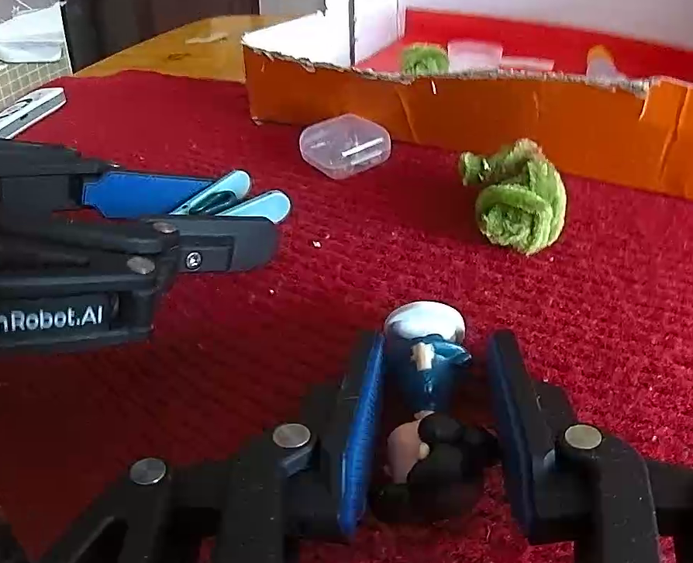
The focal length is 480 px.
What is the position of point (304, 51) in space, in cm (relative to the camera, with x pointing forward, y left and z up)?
(28.0, 3.1, 14.4)

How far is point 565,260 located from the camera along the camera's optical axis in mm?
149

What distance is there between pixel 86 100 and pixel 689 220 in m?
0.441

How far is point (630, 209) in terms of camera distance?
16.6 cm

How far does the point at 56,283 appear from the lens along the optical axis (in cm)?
8.4

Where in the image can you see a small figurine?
[429, 381]

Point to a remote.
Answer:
(22,112)

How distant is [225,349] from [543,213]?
0.344 ft

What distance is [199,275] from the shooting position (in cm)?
16.2

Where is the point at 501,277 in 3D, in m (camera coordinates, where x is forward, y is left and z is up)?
(0.147, -0.049, 0.001)

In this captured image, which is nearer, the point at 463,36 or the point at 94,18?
the point at 463,36

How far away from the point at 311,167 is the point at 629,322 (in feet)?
0.486

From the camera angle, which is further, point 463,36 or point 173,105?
point 463,36

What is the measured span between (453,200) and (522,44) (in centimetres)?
23.7

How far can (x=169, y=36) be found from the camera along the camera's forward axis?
0.547 meters

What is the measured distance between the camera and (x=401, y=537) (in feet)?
0.298

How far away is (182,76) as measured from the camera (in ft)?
1.187

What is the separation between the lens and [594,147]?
0.556 ft

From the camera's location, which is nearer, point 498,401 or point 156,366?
point 498,401
